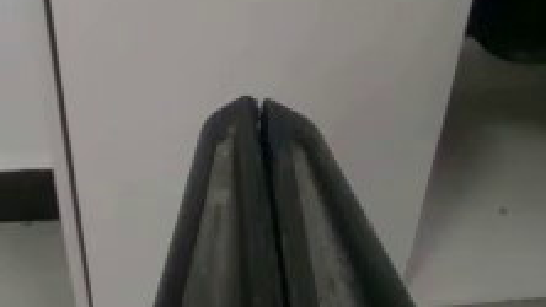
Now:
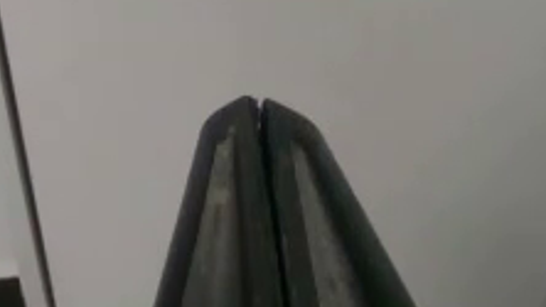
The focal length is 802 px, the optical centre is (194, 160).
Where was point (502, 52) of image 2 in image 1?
out of view
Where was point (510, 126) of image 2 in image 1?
out of view
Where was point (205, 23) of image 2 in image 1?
out of view
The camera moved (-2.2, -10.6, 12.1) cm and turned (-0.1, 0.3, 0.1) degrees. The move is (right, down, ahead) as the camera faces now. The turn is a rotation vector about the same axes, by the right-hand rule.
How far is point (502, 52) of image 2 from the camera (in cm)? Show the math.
Match in image 1: out of view, so can't triangulate
Depth ≈ 34.2 cm
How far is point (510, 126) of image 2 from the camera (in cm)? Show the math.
Match in image 1: out of view, so can't triangulate
Depth ≈ 36.8 cm
